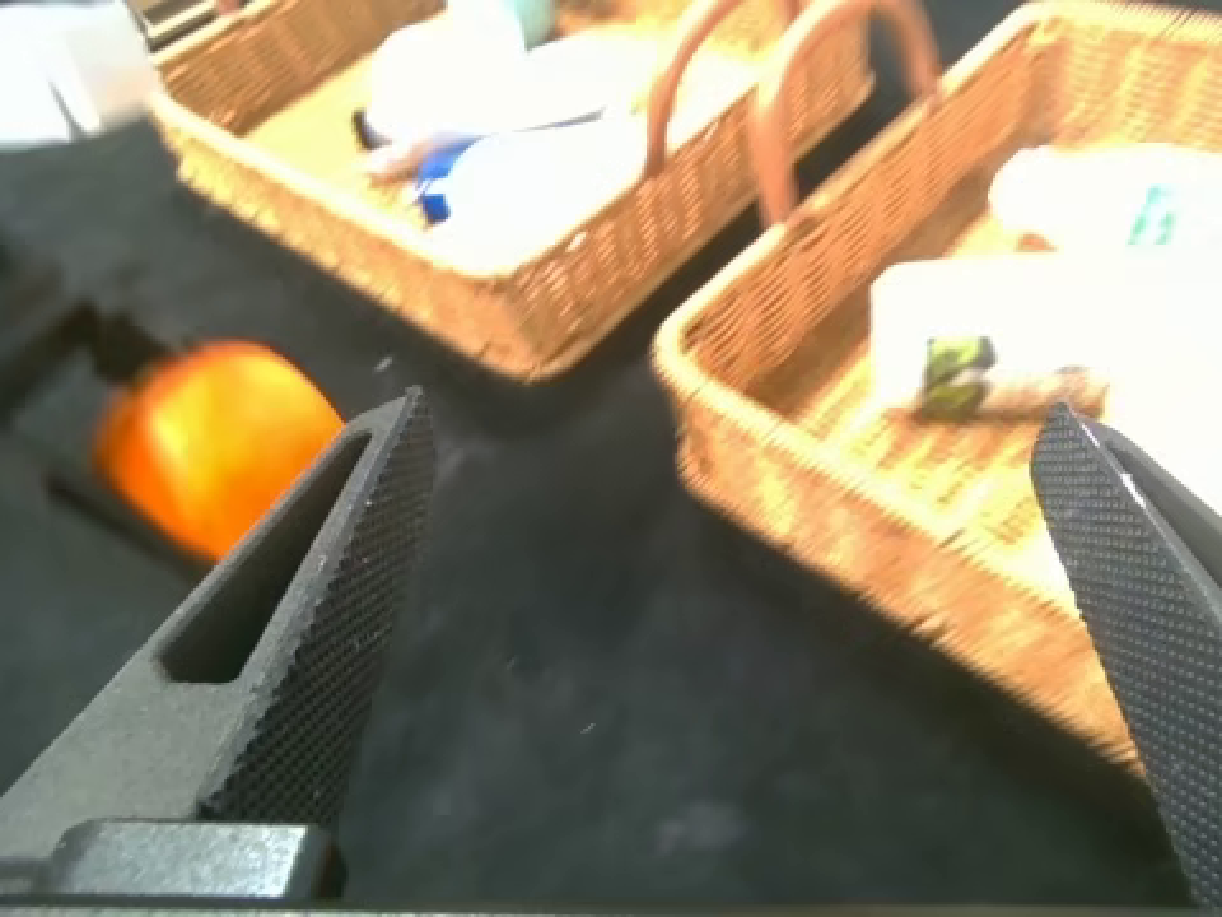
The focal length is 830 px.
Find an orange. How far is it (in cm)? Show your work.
Location: (222, 424)
Edges: (139, 508), (281, 358)
Apparent size = √((281 - 139)² + (508 - 358)²) = 207 px
Real size ≈ 5.9 cm
Distance from the camera = focal length · real size / apparent size = 830 · 5.9 / 207 = 23.7 cm
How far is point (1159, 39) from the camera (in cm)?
38.2
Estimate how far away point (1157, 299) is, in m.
0.298
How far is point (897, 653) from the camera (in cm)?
28.8
